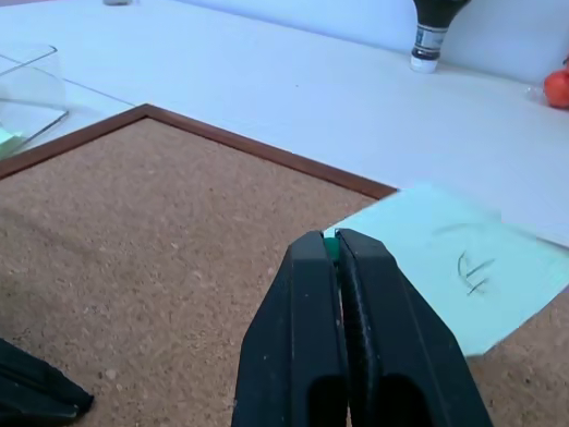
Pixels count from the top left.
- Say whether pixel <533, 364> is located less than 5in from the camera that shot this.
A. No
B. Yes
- A.
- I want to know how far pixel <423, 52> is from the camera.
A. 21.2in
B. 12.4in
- A.
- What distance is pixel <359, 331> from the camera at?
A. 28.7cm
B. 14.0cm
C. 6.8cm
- C.
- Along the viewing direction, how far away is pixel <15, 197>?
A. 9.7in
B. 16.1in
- A.
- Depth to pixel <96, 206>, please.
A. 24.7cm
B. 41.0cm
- A.
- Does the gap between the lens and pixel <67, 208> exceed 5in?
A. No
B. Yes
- B.
